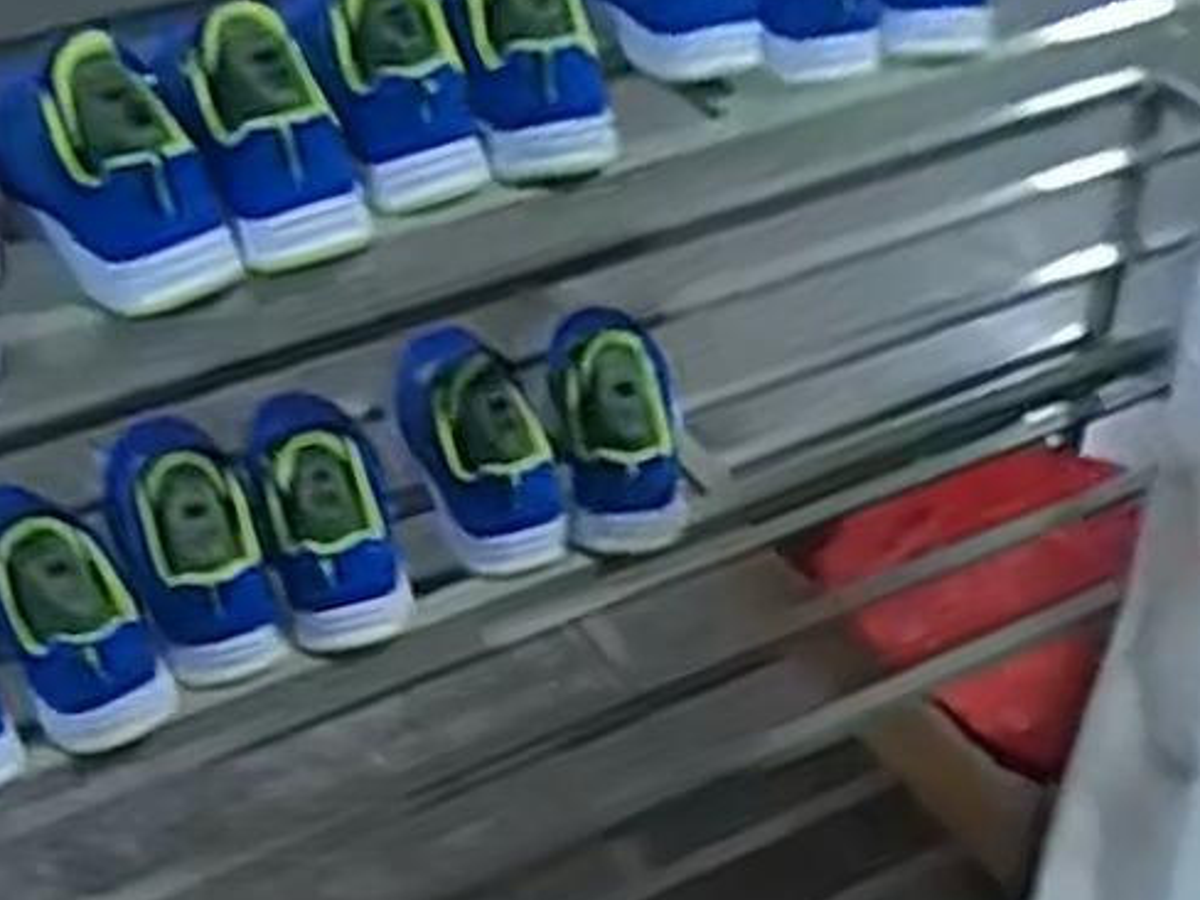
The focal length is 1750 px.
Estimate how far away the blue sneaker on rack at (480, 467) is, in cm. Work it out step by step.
Opposite edges: (428, 330), (540, 571)
Physical span: about 15.0 cm
Span in pixels = sqrt((540 - 428)^2 + (571 - 330)^2) = 266 px
Distance from the camera = focal length * physical span / span in pixels = 1750 * 15.0 / 266 = 98.7 cm
